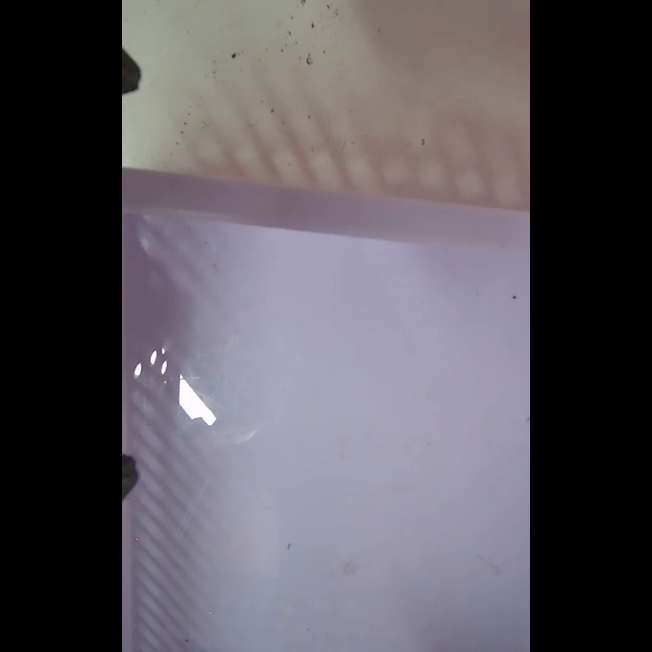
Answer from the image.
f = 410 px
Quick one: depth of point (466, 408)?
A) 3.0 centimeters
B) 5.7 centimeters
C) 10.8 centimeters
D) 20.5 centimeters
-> D
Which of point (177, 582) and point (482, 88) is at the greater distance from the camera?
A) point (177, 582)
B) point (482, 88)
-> A
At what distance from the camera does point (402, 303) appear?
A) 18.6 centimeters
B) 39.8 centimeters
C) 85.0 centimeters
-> A
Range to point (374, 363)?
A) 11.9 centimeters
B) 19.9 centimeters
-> B
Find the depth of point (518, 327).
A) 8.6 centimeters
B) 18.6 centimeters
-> B
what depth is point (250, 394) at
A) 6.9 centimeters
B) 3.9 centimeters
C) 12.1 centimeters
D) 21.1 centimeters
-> D
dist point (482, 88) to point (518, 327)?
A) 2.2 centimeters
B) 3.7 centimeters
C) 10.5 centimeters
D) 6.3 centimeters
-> C
